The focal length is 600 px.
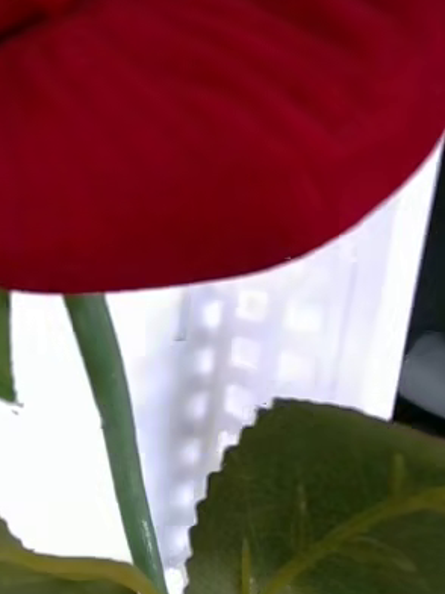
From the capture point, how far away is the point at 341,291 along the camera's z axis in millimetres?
262

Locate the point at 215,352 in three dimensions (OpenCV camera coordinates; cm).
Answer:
(-0.4, 3.0, 32.4)

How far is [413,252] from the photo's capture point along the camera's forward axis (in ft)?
0.817

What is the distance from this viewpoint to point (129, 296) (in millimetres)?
296

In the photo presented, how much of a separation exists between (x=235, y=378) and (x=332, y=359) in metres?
0.068

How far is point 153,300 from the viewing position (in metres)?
0.303

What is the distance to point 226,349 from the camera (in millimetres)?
322

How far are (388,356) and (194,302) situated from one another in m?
0.109

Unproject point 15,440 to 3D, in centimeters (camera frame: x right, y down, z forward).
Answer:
(-9.9, 6.9, 27.3)

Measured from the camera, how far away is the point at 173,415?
315mm

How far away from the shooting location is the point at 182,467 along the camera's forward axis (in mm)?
320

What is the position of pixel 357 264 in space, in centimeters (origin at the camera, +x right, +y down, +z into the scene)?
(5.6, -1.3, 25.7)

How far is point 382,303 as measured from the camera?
245 mm

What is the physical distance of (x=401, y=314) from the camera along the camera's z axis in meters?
0.249
